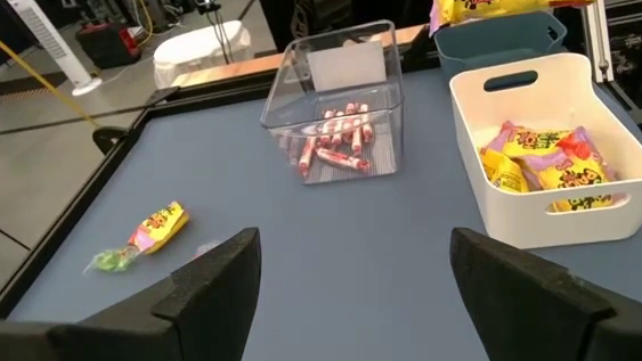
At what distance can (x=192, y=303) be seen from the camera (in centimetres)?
6.4

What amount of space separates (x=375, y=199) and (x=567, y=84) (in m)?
0.238

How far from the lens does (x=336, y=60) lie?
1.854 ft

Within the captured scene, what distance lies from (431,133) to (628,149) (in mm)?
208

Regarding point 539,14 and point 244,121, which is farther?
point 244,121

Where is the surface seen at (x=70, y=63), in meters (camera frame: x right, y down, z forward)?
(-2.390, -1.118, 3.513)

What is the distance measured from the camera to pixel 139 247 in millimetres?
443

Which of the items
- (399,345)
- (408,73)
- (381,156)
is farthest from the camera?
(408,73)

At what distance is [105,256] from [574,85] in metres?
0.565

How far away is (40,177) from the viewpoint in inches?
99.65

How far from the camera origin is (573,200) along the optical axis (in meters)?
0.286

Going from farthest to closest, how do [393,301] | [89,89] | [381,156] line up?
[89,89]
[381,156]
[393,301]

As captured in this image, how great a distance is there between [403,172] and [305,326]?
21.1cm

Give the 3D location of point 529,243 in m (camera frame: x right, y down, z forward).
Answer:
(0.182, 0.055, 0.318)

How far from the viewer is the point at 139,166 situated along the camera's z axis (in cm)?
60.7

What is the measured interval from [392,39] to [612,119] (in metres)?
0.265

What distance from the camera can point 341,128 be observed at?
38.7cm

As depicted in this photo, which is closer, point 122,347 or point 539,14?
point 122,347

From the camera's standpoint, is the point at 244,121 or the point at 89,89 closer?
the point at 244,121

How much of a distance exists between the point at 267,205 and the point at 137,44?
4204 millimetres

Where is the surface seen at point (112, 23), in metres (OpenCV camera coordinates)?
(-2.033, -1.532, 3.601)

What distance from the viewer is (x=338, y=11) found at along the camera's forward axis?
0.577 m

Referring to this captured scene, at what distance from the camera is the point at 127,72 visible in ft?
12.110
